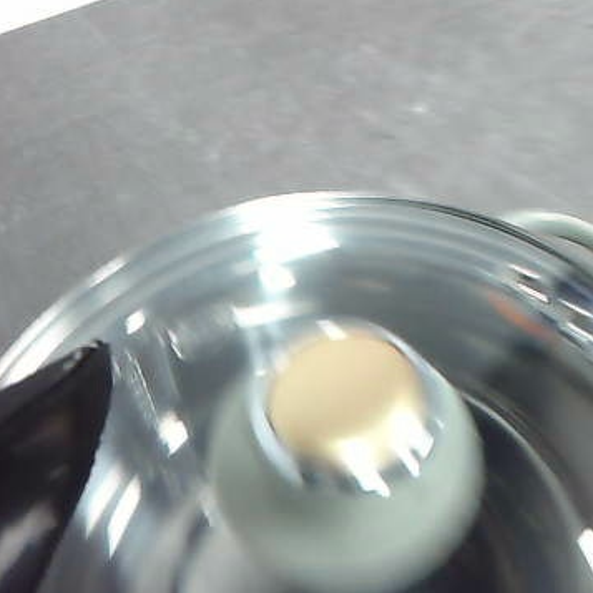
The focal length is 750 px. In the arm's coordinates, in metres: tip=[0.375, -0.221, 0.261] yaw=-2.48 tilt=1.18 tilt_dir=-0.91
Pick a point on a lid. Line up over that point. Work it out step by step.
Lid: at (364, 411)
Spot straight below the gripper: (369, 550)
Error right in the picture ≈ -0.001 m
Error up in the picture ≈ 0.023 m
Picture right, in the arm's axes = (cos(yaw), sin(yaw)) = (cos(-2.48), sin(-2.48)) = (-0.789, -0.614)
Picture up, in the arm's axes = (-sin(yaw), cos(yaw)) = (0.614, -0.789)
Move = error right × picture right + error up × picture up = -0.001 × (-0.789, -0.614) + 0.023 × (0.614, -0.789) = (0.015, -0.018) m
Target = tip + move = (0.375, -0.221) + (0.015, -0.018) = (0.390, -0.239) m
Length of the move = √(0.015² + (-0.018)²) = 0.023 m
Lined up already (within 0.02 m)? 0.023 ≥ 0.02, so no
